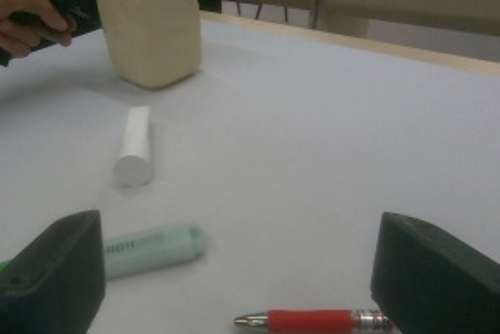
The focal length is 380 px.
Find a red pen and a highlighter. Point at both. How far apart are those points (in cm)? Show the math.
Red pen: pixel (320, 324), depth: about 17.4 cm
Highlighter: pixel (150, 248), depth: about 21.0 cm
Gap across the image: about 9.0 cm
Depth gap = 21.0 - 17.4 = 3.6 cm
Total distance = sqrt(gap across the image^2 + depth gap^2) = sqrt(9.0^2 + 3.6^2) = 9.7 cm
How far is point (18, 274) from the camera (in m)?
0.07
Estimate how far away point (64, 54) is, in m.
0.51
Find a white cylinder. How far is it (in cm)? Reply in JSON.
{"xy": [133, 147], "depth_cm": 27.4}
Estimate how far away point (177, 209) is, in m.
0.26
